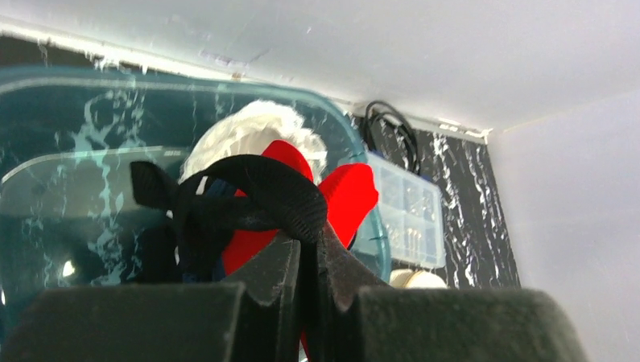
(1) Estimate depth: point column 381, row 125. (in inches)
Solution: 23.6 in
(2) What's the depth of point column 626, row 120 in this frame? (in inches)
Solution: 29.0 in
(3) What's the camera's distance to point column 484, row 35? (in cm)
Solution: 45.8 cm
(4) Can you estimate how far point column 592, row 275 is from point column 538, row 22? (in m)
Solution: 0.611 m
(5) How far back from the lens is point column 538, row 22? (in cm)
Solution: 44.6 cm
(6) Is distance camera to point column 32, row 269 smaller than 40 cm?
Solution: Yes
